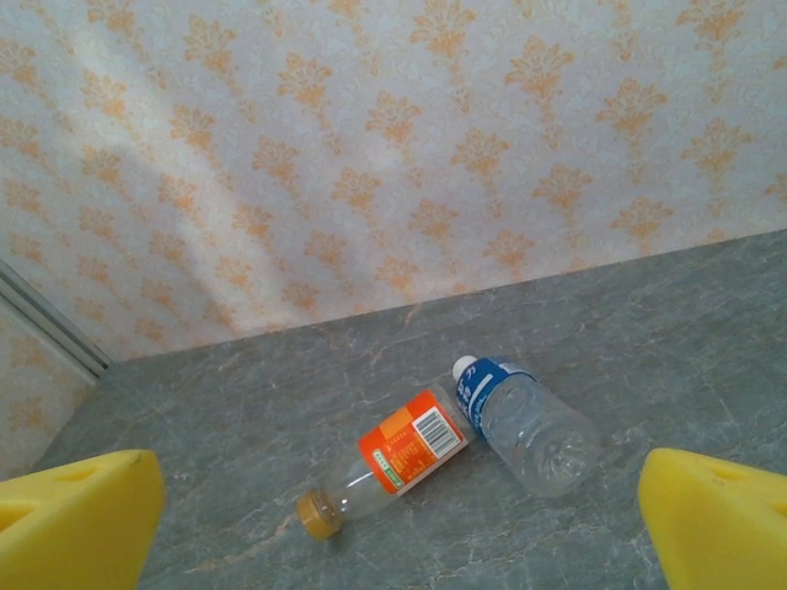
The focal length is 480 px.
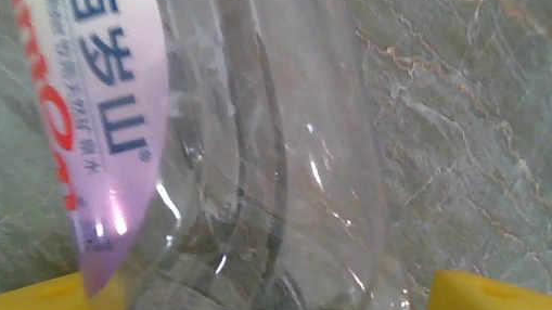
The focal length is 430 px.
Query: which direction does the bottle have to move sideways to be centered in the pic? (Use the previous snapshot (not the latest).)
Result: Left.
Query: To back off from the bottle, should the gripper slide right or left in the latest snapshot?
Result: Right.
